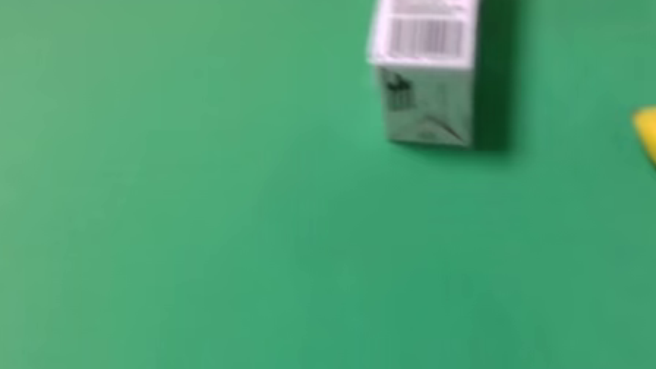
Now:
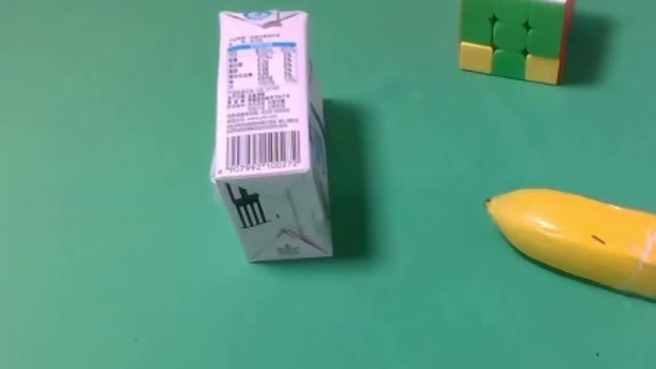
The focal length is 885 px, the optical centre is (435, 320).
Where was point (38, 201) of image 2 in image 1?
[193, 45]
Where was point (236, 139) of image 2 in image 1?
[399, 22]
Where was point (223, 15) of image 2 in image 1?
out of view
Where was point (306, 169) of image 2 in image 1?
[466, 65]
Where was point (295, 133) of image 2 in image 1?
[460, 24]
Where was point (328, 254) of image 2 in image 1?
[467, 144]
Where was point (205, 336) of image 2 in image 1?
[342, 211]
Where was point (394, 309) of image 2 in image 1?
[525, 211]
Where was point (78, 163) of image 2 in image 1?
[232, 9]
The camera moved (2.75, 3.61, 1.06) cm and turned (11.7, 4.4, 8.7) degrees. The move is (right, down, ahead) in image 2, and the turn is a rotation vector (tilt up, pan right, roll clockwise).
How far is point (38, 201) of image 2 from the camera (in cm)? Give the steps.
Match in image 1: (193, 45)
Lens distortion: small
Without the rotation = (193, 45) rotated by (-11.7, -4.4, -8.7) degrees = (104, 273)
Parallax in y = 273 - 201 = 72 px
Pixels from centre = 273 - 320 = -47 px
Depth = (focal length * move down - pixels from centre * move ahead) / parallax = (885 * 3.61 - (-47) * 1.06) / 72 = (3194.85 - (-49.82)) / 72 = 3244.67 / 72 = 45.1 cm
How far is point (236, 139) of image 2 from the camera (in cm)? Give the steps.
Match in image 1: (399, 22)
Lens distortion: small
Without the rotation = (399, 22) rotated by (-11.7, -4.4, -8.7) degrees = (304, 224)
Parallax in y = 224 - 139 = 85 px
Pixels from centre = 224 - 320 = -96 px
Depth = (focal length * move down - pixels from centre * move ahead) / parallax = (885 * 3.61 - (-96) * 1.06) / 85 = (3194.85 - (-101.76)) / 85 = 3296.61 / 85 = 38.8 cm
